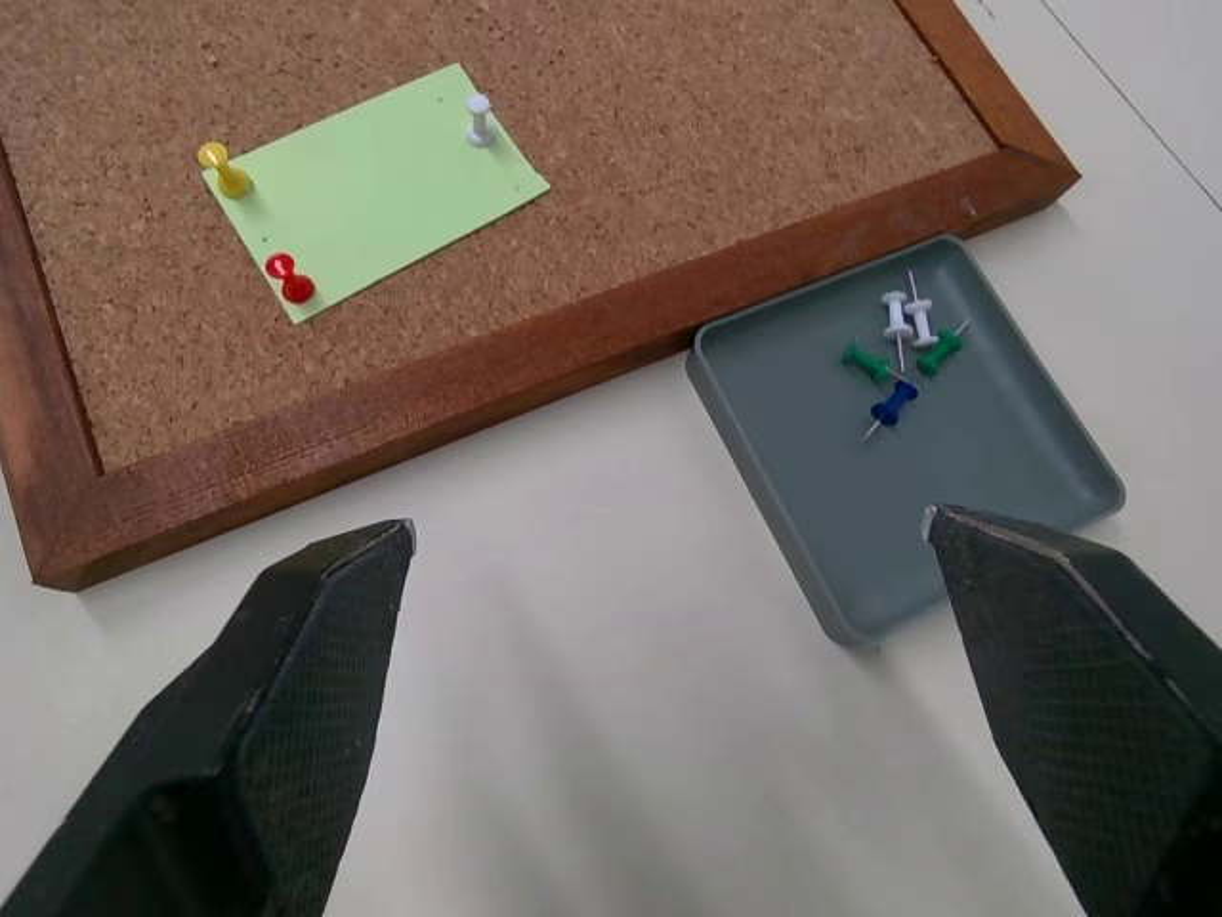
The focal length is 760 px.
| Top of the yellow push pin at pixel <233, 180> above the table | 16 mm. |
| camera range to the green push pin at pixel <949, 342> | 207 mm. |
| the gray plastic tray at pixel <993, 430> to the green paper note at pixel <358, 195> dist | 182 mm. |
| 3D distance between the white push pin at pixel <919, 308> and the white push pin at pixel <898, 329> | 11 mm. |
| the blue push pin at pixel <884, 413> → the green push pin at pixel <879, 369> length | 12 mm. |
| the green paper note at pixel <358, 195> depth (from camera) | 197 mm. |
